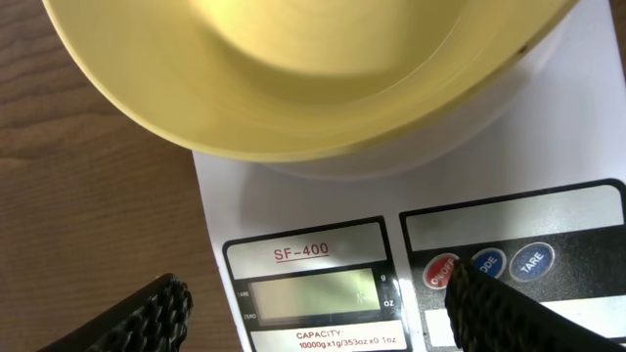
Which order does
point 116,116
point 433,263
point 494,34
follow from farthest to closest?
point 116,116
point 433,263
point 494,34

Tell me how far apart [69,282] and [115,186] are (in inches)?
2.68

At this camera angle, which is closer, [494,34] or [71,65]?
[494,34]

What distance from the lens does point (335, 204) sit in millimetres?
120

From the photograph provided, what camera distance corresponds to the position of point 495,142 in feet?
0.343

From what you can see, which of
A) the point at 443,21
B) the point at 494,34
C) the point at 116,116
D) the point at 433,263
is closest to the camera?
the point at 494,34

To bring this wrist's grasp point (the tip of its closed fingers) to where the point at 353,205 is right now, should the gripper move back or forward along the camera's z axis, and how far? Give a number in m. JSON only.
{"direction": "forward", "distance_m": 0.023}

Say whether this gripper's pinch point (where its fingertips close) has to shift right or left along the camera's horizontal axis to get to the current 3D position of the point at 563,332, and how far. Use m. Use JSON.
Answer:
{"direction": "right", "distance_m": 0.049}

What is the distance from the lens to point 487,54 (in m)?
0.060

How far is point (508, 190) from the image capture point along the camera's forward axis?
0.106 metres

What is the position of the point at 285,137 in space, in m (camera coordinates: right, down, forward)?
(-0.007, -0.009, 0.073)

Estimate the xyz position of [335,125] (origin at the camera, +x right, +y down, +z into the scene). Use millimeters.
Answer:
(5, -14, 85)

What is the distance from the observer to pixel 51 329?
0.190 meters

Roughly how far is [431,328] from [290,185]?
7.6cm

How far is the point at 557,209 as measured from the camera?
0.339 ft

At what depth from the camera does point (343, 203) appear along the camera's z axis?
0.391 ft

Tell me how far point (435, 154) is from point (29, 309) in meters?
0.250

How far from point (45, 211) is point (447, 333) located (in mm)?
225

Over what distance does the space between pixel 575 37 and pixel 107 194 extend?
0.217m

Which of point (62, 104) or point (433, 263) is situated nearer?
point (433, 263)

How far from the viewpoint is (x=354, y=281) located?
0.123m

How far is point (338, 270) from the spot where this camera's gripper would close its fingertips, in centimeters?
3.0

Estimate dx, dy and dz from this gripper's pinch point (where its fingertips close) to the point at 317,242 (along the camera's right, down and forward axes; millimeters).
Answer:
(2, -8, 29)

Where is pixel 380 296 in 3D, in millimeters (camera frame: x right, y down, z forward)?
(25, 46, 122)

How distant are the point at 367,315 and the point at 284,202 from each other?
5.5 centimetres

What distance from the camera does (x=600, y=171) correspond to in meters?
0.099

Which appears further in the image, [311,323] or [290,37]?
[311,323]
